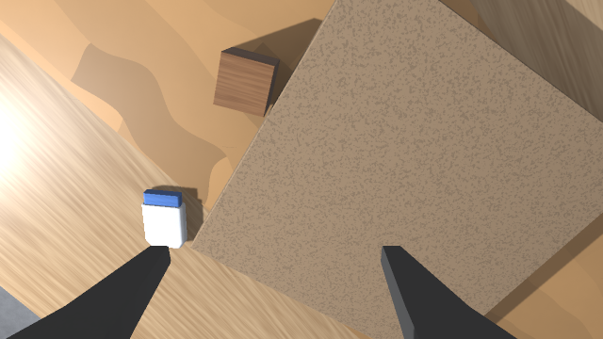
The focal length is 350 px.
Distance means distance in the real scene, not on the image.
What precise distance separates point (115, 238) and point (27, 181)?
0.081 meters

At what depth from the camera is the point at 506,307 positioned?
32.1 cm

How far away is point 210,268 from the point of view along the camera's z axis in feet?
1.036

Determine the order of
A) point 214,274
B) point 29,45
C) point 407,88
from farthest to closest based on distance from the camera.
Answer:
point 214,274 → point 29,45 → point 407,88

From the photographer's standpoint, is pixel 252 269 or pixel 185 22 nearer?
pixel 185 22

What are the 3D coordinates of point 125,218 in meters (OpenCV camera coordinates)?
(-0.148, 0.042, 0.297)

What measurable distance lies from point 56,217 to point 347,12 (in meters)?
0.286

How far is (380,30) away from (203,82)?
0.125m

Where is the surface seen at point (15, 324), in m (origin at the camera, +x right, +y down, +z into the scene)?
(-1.190, 0.645, 1.465)

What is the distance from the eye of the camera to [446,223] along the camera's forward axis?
252mm

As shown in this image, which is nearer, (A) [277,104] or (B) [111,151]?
(A) [277,104]

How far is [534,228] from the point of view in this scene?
25.0 centimetres

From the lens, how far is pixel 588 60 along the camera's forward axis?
233mm

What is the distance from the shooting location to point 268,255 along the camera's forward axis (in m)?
0.269

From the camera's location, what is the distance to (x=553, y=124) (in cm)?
22.0

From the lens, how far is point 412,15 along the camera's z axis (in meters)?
0.198

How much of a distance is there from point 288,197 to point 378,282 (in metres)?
0.102
